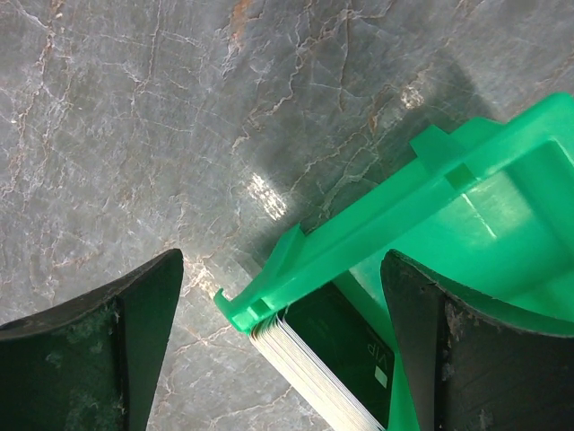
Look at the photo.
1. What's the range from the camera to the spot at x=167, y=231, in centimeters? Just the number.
23.7
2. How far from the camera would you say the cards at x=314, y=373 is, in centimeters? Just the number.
18.0
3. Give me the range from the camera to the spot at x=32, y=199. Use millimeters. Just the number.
252
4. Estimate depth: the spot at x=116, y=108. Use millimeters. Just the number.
213
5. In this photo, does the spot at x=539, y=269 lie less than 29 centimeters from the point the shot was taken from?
yes
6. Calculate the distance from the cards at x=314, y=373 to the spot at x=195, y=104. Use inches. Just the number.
6.3
